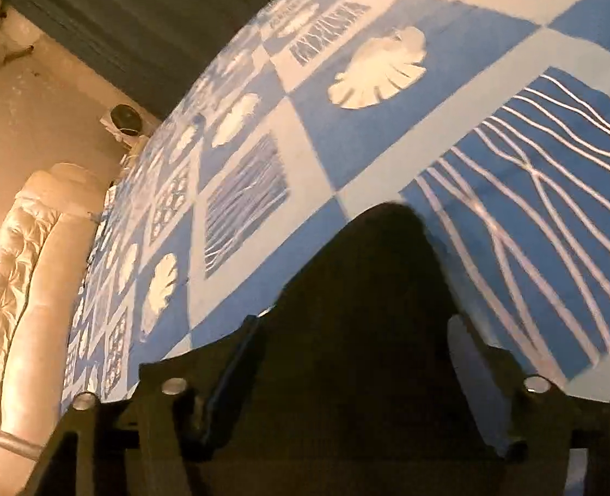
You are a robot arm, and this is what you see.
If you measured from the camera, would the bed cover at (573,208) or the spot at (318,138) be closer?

The bed cover at (573,208).

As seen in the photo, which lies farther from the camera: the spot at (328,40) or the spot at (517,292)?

The spot at (328,40).

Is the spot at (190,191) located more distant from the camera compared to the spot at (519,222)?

Yes.

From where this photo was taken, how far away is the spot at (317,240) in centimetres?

Roughly 26 centimeters.

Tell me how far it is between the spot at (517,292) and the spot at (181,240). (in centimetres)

Roughly 47 centimeters.

